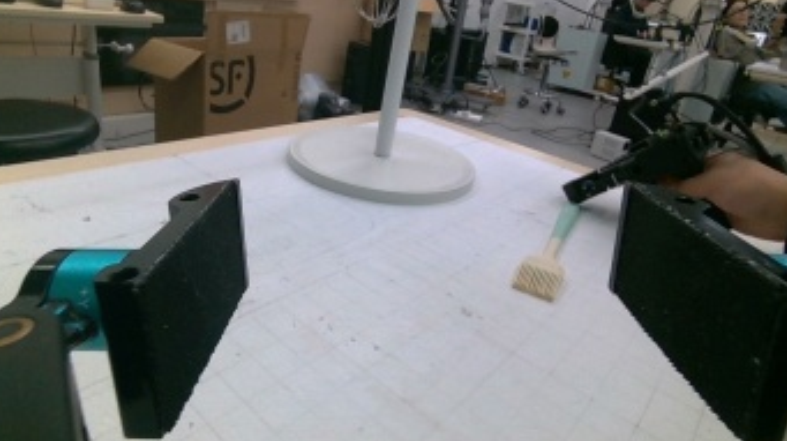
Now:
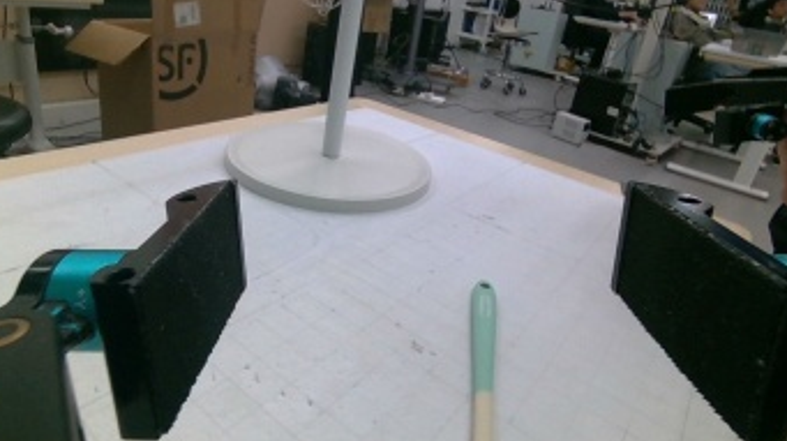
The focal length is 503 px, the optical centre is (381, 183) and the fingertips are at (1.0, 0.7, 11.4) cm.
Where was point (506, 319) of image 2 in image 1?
[547, 295]
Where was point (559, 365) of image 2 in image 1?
[595, 334]
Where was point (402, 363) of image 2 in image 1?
[454, 324]
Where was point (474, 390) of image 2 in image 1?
[518, 348]
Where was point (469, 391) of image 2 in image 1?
[514, 348]
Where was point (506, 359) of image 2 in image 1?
[547, 326]
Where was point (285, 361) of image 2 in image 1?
[352, 316]
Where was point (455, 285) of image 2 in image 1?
[499, 266]
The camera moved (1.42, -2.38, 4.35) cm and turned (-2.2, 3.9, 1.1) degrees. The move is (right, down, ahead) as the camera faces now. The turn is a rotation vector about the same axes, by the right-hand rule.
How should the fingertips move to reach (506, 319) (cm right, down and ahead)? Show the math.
Match in image 1: (547, 295)
Lens distortion: small
With the camera's turn undone = (547, 295) rotated by (2.2, -3.9, -1.1) degrees = (511, 270)
Parallax in y = 270 − 319 = -49 px
Pixels from centre = 270 − 183 = 87 px
Depth = (focal length × move down − pixels from centre × move ahead) / parallax = (503 × (-2.38) − 87 × 4.35) / (-49) = (-1197.14 − 378.45) / (-49) = -1575.59 / (-49) = 32.2 cm
Right of the camera = (x − centre x) × depth / focal length = (506 − 381) × 32.2 / 503 = 8.0 cm
Down from the camera = (y − centre y) × depth / focal length = (319 − 183) × 32.2 / 503 = 8.7 cm
Offset = (right, down, depth) − fingertips = (8.0, 8.7, 32.2) − (1.0, 0.7, 11.4) = (7.0, 8.0, 20.8) cm
If I closed now, would that point be between the fingertips? no
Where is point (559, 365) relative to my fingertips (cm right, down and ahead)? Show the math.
Match in image 1: (595, 334)
Lens distortion: small
With the camera's turn undone = (595, 334) rotated by (2.2, -3.9, -1.1) degrees = (556, 306)
Parallax in y = 306 − 365 = -59 px
Pixels from centre = 306 − 183 = 123 px
Depth = (focal length × move down − pixels from centre × move ahead) / parallax = (503 × (-2.38) − 123 × 4.35) / (-59) = (-1197.14 − 535.05) / (-59) = -1732.19 / (-59) = 29.4 cm
Right of the camera ≈ 10.6 cm
Down from the camera ≈ 10.8 cm
Offset = (right, down, depth) − fingertips = (10.6, 10.8, 29.4) − (1.0, 0.7, 11.4) = (9.6, 10.1, 18.0) cm
If I closed now, would that point be between the fingertips? no
